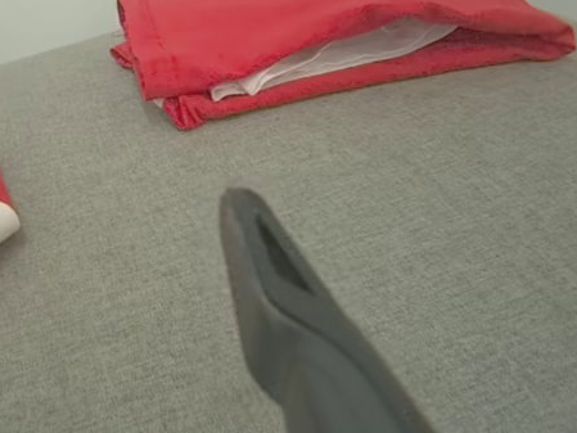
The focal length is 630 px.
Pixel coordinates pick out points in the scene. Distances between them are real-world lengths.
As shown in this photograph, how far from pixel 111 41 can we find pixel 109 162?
0.181 m

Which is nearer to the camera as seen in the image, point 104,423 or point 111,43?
point 104,423

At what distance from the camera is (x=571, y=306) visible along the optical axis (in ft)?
0.717

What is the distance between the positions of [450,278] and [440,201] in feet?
0.131

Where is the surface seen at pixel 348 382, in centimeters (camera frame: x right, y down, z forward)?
(0.7, 1.9, 7.8)

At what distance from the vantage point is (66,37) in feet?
1.920

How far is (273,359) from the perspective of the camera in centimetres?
8.7

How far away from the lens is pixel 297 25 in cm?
32.0

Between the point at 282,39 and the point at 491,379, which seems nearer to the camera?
the point at 491,379

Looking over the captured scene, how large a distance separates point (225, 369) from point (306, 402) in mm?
127

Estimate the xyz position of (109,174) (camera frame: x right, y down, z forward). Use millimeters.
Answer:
(-81, -20, 280)

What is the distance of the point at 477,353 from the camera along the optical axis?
0.674 ft

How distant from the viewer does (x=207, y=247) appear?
0.790 ft

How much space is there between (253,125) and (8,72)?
21.1 centimetres

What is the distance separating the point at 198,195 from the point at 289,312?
183 millimetres

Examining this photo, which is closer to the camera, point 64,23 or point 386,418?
point 386,418

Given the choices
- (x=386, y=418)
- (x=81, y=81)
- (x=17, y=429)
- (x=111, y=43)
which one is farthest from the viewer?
(x=111, y=43)

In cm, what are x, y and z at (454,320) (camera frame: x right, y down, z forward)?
(4.9, 3.2, 21.5)

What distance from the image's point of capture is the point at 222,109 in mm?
305

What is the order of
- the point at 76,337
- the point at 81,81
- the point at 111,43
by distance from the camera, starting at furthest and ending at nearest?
the point at 111,43 > the point at 81,81 > the point at 76,337

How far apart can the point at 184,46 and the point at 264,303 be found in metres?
0.251

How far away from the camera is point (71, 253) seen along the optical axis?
0.239m

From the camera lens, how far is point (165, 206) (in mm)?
259
